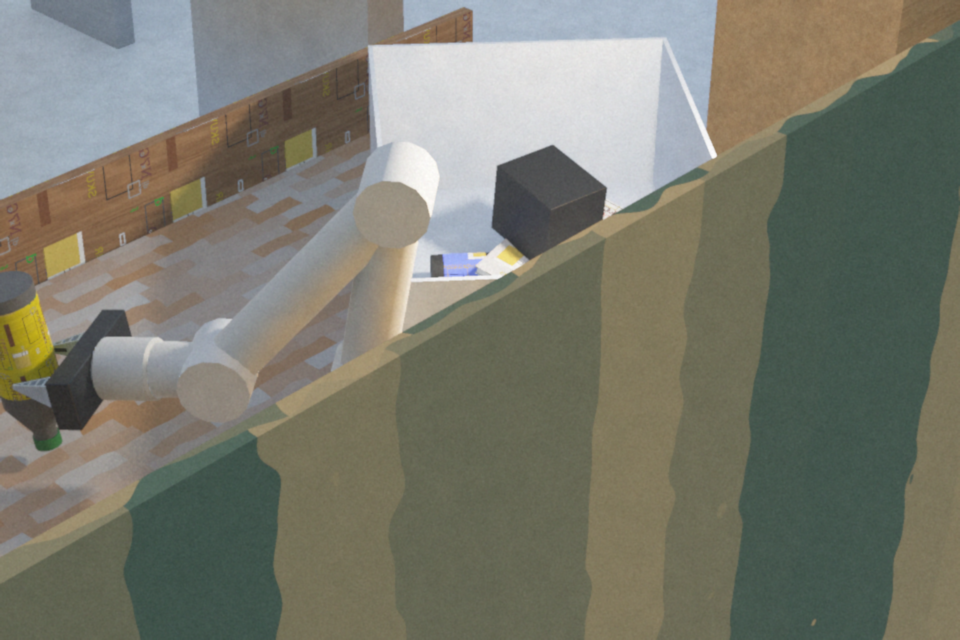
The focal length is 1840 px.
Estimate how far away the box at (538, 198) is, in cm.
241.4
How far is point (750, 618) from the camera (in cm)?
188.5
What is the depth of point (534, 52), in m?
2.454
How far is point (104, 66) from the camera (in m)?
5.067
